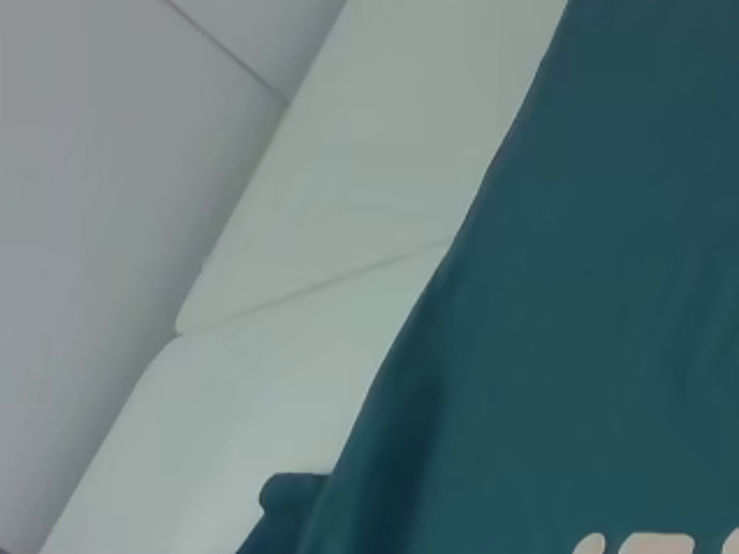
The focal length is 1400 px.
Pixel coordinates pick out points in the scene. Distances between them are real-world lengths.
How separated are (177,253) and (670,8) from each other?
0.475m

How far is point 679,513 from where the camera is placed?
0.413m

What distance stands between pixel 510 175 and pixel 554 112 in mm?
36

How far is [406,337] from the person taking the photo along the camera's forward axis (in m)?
0.602

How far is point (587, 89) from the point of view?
639mm

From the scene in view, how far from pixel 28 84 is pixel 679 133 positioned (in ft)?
1.777

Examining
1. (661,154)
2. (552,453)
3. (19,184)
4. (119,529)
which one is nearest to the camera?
(552,453)

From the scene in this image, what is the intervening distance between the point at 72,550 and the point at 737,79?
0.491 meters

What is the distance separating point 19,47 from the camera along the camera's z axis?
0.959m

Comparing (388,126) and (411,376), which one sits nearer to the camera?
(411,376)

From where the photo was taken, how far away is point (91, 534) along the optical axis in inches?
32.35

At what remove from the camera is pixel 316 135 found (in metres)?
0.938

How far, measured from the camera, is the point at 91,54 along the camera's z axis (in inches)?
38.89

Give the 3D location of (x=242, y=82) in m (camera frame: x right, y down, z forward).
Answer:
(-0.094, -0.144, 1.053)

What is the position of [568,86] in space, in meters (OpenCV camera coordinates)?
(0.091, -0.087, 0.654)

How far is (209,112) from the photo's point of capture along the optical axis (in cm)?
103.4

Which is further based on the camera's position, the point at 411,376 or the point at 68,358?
the point at 68,358

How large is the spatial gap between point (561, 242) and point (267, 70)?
0.537 meters

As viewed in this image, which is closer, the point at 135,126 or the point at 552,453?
the point at 552,453

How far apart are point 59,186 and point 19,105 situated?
0.193ft

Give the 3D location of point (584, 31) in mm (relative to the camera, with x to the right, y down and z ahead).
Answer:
(102, -116, 677)

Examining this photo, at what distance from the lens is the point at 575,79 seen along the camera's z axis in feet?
2.141

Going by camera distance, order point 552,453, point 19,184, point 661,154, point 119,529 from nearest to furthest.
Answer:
point 552,453 → point 661,154 → point 119,529 → point 19,184
